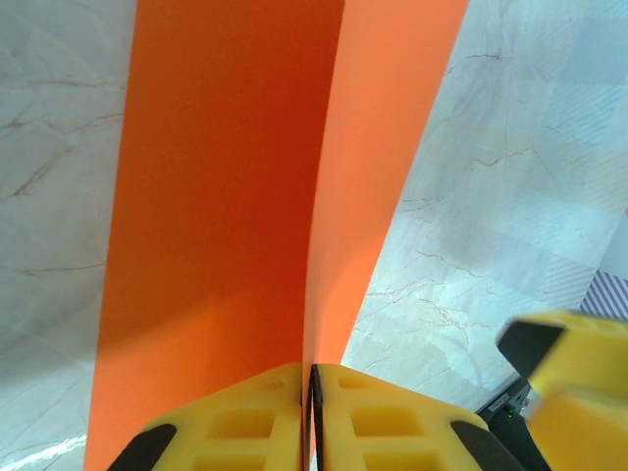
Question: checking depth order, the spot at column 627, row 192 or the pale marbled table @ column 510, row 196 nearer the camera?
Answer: the pale marbled table @ column 510, row 196

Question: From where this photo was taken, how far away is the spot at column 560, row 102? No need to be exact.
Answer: 226 millimeters

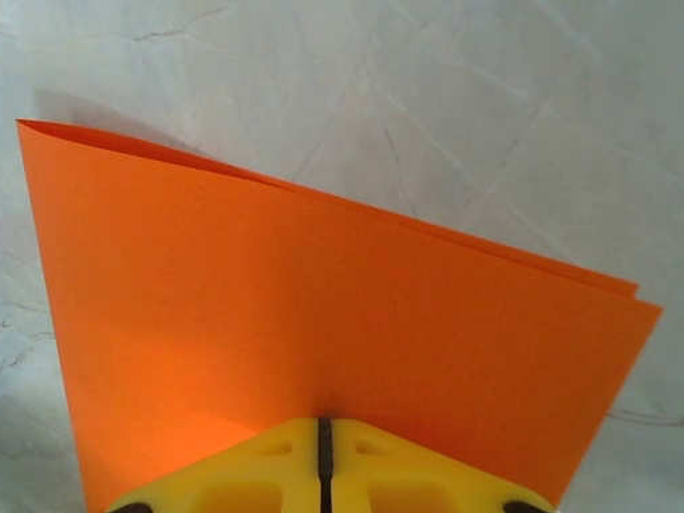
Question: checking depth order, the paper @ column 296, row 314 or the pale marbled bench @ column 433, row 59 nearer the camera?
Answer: the pale marbled bench

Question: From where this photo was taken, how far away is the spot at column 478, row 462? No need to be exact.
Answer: 82 millimeters

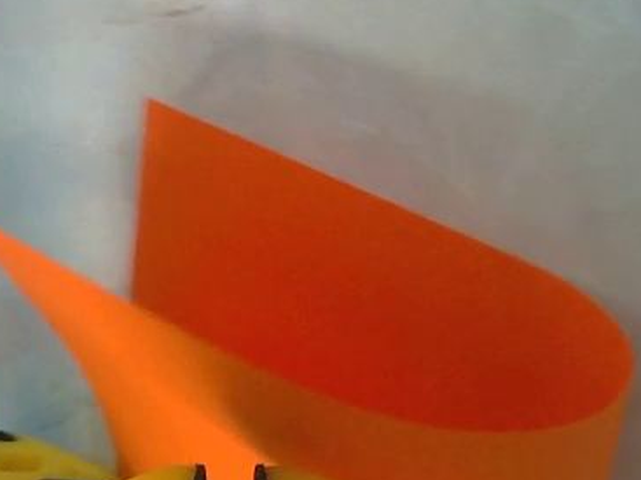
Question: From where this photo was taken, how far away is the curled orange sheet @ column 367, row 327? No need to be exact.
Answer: 106 millimeters

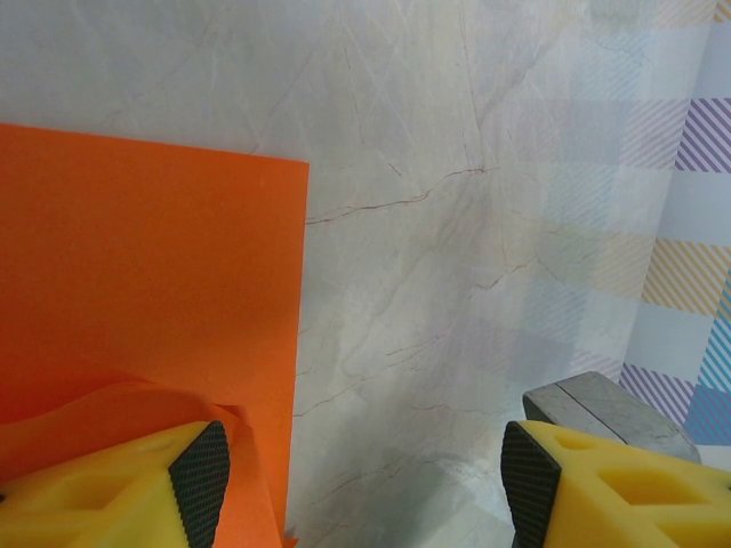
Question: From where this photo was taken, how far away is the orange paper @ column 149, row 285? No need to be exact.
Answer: 78 millimeters

